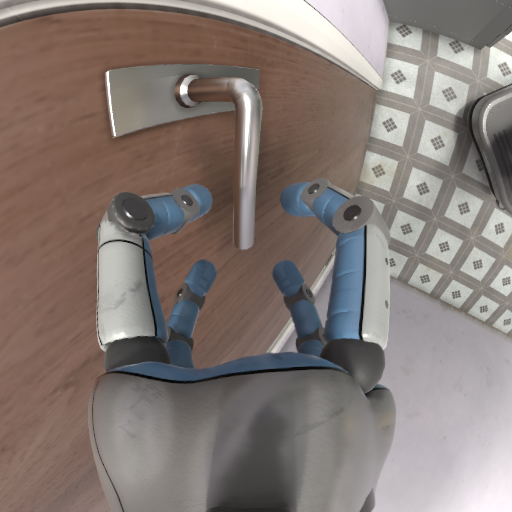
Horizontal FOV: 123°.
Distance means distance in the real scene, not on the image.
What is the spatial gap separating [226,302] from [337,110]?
43.6 cm

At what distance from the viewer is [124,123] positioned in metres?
0.108

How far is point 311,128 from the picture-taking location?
341 millimetres

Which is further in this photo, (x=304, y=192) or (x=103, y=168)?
(x=103, y=168)

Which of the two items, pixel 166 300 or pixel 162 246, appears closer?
pixel 162 246

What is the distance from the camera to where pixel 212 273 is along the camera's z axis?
0.440 ft

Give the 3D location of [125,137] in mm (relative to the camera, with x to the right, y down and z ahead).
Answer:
(-80, -72, 118)

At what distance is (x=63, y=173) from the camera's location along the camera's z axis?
94 millimetres

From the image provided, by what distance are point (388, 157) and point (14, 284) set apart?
118.5cm

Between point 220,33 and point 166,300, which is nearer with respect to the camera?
point 220,33

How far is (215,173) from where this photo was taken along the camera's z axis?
0.673 ft

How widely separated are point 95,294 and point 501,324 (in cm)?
178.0

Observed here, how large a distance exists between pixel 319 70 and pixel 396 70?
770 mm

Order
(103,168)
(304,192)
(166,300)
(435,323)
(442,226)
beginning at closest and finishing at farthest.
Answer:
(304,192) < (103,168) < (166,300) < (442,226) < (435,323)

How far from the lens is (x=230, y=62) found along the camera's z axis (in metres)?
0.152

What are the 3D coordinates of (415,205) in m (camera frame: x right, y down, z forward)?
(0.751, -0.238, 0.929)

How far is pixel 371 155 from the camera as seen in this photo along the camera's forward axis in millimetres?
936

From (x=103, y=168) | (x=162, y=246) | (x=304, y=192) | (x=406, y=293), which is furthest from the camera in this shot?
(x=406, y=293)

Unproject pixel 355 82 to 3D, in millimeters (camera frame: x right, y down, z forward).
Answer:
(251, -438, 452)

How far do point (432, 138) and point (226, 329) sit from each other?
3.487ft

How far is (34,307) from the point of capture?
10.0 cm

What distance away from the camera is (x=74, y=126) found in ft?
0.285

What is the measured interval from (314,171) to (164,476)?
47.3cm
